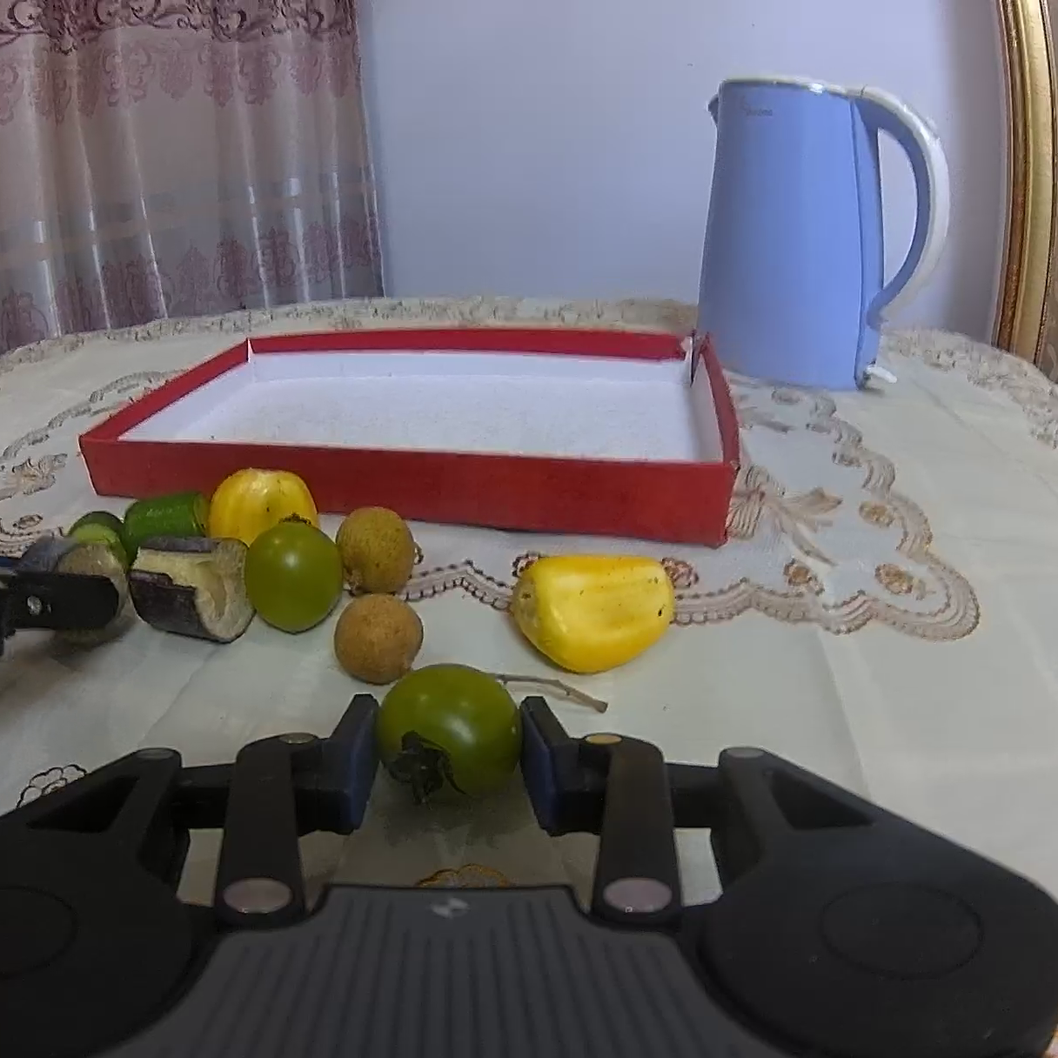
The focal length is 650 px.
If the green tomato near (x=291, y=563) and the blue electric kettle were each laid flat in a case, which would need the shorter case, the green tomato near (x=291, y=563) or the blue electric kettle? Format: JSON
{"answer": "the green tomato"}
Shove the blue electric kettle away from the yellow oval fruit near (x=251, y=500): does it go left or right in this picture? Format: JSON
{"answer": "right"}
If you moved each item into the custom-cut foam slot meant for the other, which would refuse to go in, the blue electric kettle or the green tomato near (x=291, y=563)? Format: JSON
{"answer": "the blue electric kettle"}
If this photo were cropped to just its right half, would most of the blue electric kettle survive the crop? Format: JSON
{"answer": "yes"}
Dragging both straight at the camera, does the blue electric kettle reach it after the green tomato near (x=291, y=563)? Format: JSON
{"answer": "yes"}
